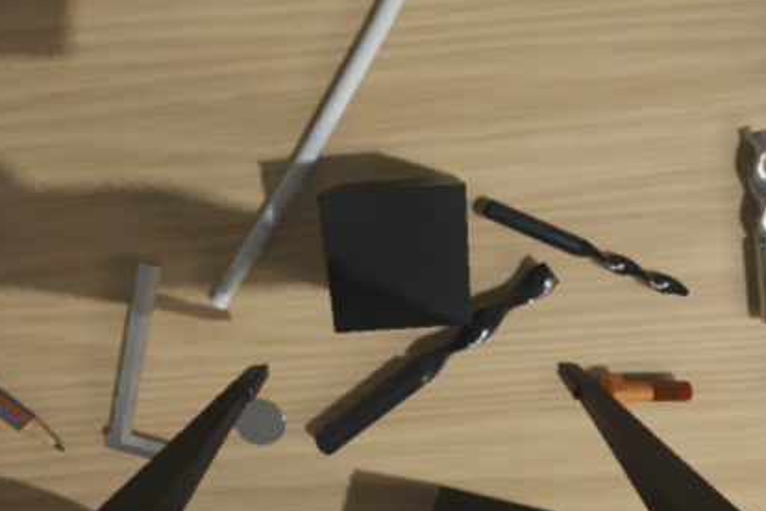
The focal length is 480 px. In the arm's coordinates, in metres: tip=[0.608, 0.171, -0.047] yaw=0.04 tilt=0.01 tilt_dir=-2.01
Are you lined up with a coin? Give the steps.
Coin: at (261, 423)
Going straight down, the gripper lands at: (412, 329)
Error right in the picture ≈ -0.061 m
Error up in the picture ≈ -0.039 m
Picture right, in the arm's axes = (cos(yaw), sin(yaw)) = (cos(0.04), sin(0.04)) = (0.999, 0.040)
Picture up, in the arm's axes = (-sin(yaw), cos(yaw)) = (-0.040, 0.999)
Move = error right * picture right + error up * picture up = -0.061 * (0.999, 0.040) + (-0.039) * (-0.040, 0.999) = (-0.059, -0.041) m
New position = tip + move = (0.608, 0.171) + (-0.059, -0.041) = (0.549, 0.130) m
Length of the move = sqrt((-0.059)^2 + (-0.041)^2) = 0.072 m
Lined up (within 0.02 m)? 0.072 >= 0.02, so no
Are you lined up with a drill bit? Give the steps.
Drill bit: at (430, 363)
Going straight down, the gripper lands at: (412, 329)
Error right in the picture ≈ 0.007 m
Error up in the picture ≈ -0.010 m
Picture right, in the arm's axes = (cos(yaw), sin(yaw)) = (cos(0.04), sin(0.04)) = (0.999, 0.040)
Picture up, in the arm's axes = (-sin(yaw), cos(yaw)) = (-0.040, 0.999)
Move = error right * picture right + error up * picture up = 0.007 * (0.999, 0.040) + (-0.010) * (-0.040, 0.999) = (0.007, -0.010) m
New position = tip + move = (0.608, 0.171) + (0.007, -0.010) = (0.615, 0.161) m
Length of the move = sqrt(0.007^2 + (-0.010)^2) = 0.012 m
Lined up (within 0.02 m)? 0.012 < 0.02, so yes
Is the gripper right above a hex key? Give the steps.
Hex key: at (135, 365)
Going straight down, the gripper lands at: (412, 329)
Error right in the picture ≈ -0.106 m
Error up in the picture ≈ -0.011 m
Picture right, in the arm's axes = (cos(yaw), sin(yaw)) = (cos(0.04), sin(0.04)) = (0.999, 0.040)
Picture up, in the arm's axes = (-sin(yaw), cos(yaw)) = (-0.040, 0.999)
Move = error right * picture right + error up * picture up = -0.106 * (0.999, 0.040) + (-0.011) * (-0.040, 0.999) = (-0.105, -0.015) m
New position = tip + move = (0.608, 0.171) + (-0.105, -0.015) = (0.503, 0.156) m
Length of the move = sqrt((-0.105)^2 + (-0.015)^2) = 0.106 m
Lined up (within 0.02 m)? 0.106 >= 0.02, so no
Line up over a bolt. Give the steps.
Bolt: at (646, 389)
Going straight down, the gripper lands at: (412, 329)
Error right in the picture ≈ 0.088 m
Error up in the picture ≈ -0.022 m
Picture right, in the arm's axes = (cos(yaw), sin(yaw)) = (cos(0.04), sin(0.04)) = (0.999, 0.040)
Picture up, in the arm's axes = (-sin(yaw), cos(yaw)) = (-0.040, 0.999)
Move = error right * picture right + error up * picture up = 0.088 * (0.999, 0.040) + (-0.022) * (-0.040, 0.999) = (0.089, -0.018) m
New position = tip + move = (0.608, 0.171) + (0.089, -0.018) = (0.697, 0.153) m
Length of the move = sqrt(0.089^2 + (-0.018)^2) = 0.091 m
Lined up already (within 0.02 m)? 0.091 >= 0.02, so no
